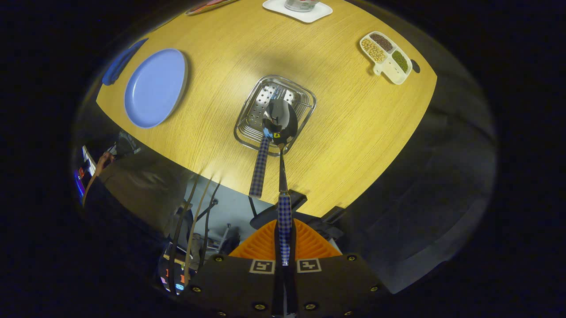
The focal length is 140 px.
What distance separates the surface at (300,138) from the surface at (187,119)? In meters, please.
I'd say 0.241m.
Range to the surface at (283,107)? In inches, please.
It's roughly 6.3in from the lens.
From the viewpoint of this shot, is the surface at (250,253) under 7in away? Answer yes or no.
yes
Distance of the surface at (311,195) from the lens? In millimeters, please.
Its depth is about 370mm.
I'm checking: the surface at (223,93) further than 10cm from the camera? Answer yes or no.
yes
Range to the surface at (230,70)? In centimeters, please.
Around 19.6cm.
